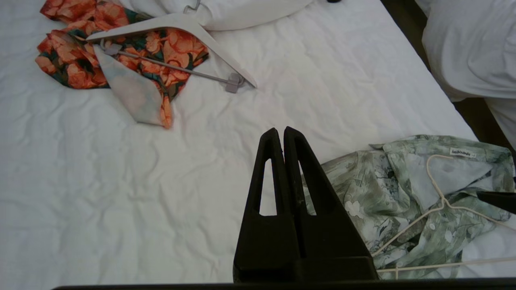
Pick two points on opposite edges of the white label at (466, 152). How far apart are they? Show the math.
Physical size ≈ 5.9 cm
Endpoints: (450, 151), (476, 154)
Size in pixels = √((476 − 450)² + (154 − 151)²) = 26 px
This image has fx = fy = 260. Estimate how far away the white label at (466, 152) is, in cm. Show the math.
Depth = focal length × physical size / size in pixels = 260 × 5.9 / 26 = 59.0 cm
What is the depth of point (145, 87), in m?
0.610
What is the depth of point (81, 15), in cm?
67.5
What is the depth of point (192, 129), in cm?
60.3
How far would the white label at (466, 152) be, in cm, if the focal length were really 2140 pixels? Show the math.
Depth = focal length × physical size / size in pixels = 2140 × 5.9 / 26 = 485.6 cm
